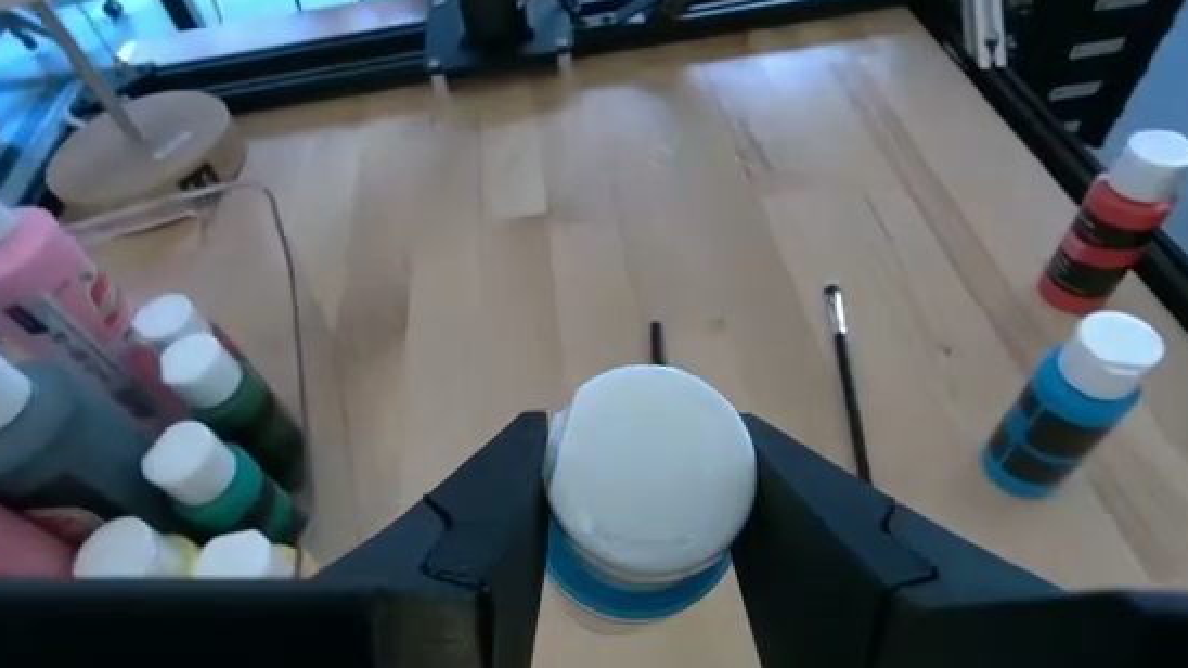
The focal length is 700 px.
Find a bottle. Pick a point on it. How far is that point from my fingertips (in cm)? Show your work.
Where the fingertips would meet: at (633, 444), depth ~ 11.0 cm
Bottle: at (1132, 196), depth ~ 32.4 cm
Forward = object depth - fingertip depth = 32.4 - 11.0 = 21.4 cm
Right of the fingertips ~ 25.3 cm
Down from the fingertips ~ -7.7 cm
Total distance = sqrt(forward**2 + right**2 + down**2) = sqrt(21.4**2 + 25.3**2 + (-7.7)**2) = 34.0 cm
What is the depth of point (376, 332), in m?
0.432
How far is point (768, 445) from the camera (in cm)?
9.2
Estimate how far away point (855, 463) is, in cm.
34.2
